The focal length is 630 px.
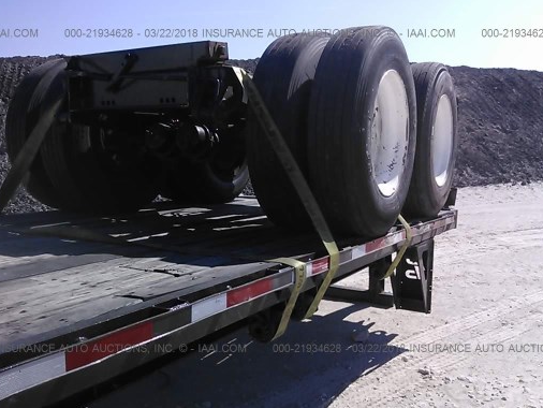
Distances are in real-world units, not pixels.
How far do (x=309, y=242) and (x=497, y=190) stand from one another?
15305 mm

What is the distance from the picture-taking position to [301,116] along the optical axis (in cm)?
372

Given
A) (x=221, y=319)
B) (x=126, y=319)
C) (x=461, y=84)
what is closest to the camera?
(x=126, y=319)

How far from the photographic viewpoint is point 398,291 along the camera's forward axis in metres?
5.37

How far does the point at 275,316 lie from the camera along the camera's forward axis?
3096 millimetres

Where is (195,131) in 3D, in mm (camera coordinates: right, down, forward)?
(-526, -503, 4366)

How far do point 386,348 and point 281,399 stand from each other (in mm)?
1335

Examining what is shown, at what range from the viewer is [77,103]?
432 cm

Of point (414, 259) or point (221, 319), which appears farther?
point (414, 259)

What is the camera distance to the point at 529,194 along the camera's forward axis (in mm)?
17008

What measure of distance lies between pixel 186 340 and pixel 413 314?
13.2 feet

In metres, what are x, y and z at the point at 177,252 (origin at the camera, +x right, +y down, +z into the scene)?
(-0.51, 0.27, 3.40)

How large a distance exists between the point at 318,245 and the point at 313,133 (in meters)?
0.64

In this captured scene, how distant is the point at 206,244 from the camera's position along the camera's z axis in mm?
3667

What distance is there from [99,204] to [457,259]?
5181mm

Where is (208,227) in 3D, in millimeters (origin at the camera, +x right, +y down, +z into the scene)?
(-444, 163, 4426)

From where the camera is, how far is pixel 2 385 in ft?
5.38

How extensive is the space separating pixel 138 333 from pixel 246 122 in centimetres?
212

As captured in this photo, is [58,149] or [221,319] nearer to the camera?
[221,319]

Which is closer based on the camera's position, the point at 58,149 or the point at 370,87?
the point at 370,87

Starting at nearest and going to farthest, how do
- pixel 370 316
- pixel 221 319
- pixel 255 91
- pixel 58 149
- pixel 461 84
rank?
pixel 221 319 → pixel 255 91 → pixel 58 149 → pixel 370 316 → pixel 461 84

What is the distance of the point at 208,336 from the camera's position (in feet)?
9.19

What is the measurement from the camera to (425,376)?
4.43 m
